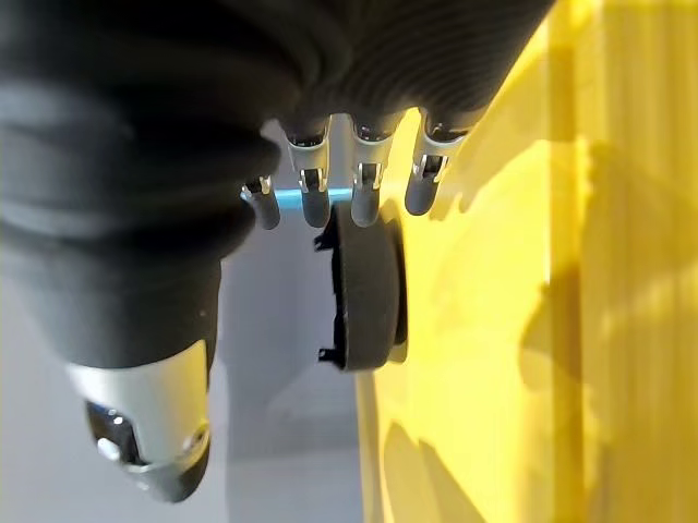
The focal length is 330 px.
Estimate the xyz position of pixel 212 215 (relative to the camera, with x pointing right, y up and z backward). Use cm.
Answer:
(-2.4, 1.1, -6.2)

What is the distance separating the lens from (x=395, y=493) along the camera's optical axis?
0.390m

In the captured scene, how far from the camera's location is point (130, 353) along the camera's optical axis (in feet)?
0.256

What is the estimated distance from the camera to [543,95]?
0.141m

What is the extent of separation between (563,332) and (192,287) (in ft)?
0.504

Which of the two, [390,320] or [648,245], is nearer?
[648,245]

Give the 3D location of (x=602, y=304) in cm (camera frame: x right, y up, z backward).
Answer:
(10.6, -1.2, -13.2)

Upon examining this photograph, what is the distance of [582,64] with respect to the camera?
129mm

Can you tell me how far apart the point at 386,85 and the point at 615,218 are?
0.109 m

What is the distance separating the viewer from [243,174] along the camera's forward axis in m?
0.061

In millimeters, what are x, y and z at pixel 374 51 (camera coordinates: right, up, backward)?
(7, 44, -64)

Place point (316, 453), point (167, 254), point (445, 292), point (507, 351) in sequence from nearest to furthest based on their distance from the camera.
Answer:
point (167, 254) → point (507, 351) → point (445, 292) → point (316, 453)

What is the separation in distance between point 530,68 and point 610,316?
0.366 feet

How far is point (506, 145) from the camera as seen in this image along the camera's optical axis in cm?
16.7

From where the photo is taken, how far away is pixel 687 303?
0.344 feet

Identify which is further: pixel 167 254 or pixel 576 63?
pixel 576 63

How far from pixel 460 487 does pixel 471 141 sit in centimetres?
23.9

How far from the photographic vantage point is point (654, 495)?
11.2 centimetres

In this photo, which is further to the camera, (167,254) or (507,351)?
(507,351)

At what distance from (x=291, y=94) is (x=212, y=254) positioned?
3.5cm

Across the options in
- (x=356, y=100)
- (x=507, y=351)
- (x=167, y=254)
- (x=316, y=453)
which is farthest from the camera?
(x=316, y=453)

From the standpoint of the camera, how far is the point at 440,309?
0.252m

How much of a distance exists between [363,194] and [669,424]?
14.2 centimetres
